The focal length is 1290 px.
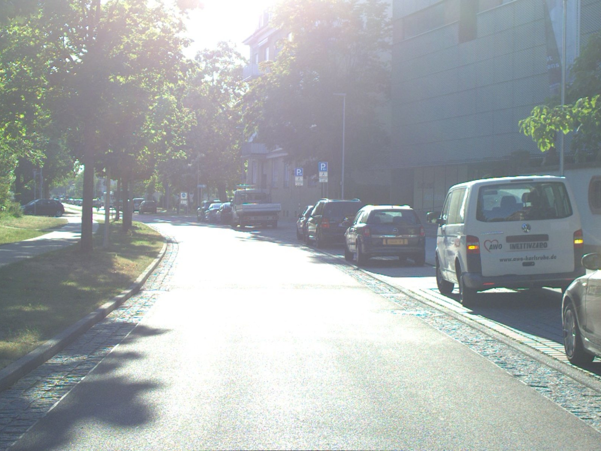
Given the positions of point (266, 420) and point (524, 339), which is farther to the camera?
point (524, 339)

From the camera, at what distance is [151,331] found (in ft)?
49.3

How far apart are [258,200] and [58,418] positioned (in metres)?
61.0

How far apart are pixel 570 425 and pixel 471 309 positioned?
33.7 ft

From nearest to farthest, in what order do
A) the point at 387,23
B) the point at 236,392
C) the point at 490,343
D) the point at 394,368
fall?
the point at 236,392
the point at 394,368
the point at 490,343
the point at 387,23

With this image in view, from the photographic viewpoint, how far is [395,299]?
68.8 ft

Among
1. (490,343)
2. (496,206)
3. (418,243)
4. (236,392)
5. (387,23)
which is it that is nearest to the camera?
(236,392)

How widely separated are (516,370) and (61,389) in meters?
4.27

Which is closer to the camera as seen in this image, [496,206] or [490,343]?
[490,343]

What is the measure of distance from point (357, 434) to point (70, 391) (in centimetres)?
294

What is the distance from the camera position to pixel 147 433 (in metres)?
8.30

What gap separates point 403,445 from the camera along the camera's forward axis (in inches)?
312

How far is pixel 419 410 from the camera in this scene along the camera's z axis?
9.41m

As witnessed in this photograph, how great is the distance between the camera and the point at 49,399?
9776 millimetres

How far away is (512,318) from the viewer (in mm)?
17623

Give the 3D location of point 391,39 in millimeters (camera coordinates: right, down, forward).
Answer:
(5209, -10572, 73721)

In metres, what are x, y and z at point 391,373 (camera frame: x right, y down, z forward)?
(0.81, 1.30, 11.42)

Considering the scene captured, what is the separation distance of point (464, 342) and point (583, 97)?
76.3ft

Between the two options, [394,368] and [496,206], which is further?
[496,206]

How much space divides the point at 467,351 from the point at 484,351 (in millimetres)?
224

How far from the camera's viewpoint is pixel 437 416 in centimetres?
910

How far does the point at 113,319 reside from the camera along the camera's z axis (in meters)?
16.7

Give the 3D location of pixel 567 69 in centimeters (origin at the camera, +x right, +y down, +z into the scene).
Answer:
(854, -496, 4125)
